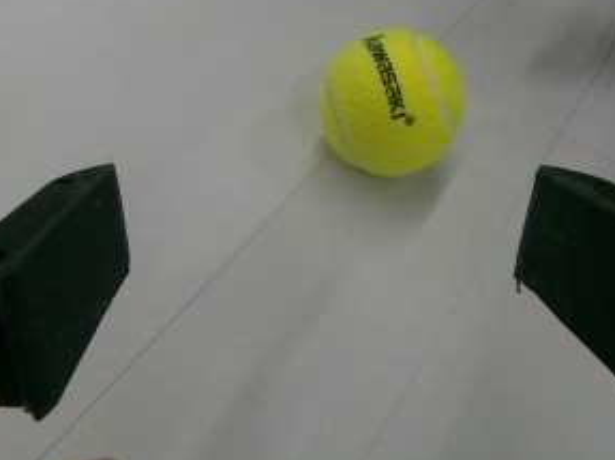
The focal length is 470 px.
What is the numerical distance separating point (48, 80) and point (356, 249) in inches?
7.48

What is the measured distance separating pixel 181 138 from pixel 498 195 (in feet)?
0.549

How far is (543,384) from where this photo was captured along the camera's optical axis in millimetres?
196

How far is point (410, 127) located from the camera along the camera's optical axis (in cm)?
19.4

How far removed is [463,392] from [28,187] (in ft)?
0.701

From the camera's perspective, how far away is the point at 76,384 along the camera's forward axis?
17.3 cm

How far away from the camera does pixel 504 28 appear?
0.322 metres

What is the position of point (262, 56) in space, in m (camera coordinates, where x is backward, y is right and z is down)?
(-0.277, -0.027, -0.104)

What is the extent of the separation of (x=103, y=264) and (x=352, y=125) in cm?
13.6

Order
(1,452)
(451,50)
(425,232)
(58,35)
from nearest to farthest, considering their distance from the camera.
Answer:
(1,452) < (425,232) < (58,35) < (451,50)

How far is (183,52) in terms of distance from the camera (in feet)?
0.889

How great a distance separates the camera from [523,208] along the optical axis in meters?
0.243

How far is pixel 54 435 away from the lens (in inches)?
6.41

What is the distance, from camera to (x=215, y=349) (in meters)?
0.186

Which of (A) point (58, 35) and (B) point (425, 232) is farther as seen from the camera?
(A) point (58, 35)

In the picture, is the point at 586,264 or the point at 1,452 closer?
the point at 586,264

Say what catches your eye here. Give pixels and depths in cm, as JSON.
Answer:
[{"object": "ball", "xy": [393, 101], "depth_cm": 19.0}]

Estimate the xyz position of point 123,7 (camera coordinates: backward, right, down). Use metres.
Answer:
(-0.286, -0.115, -0.139)
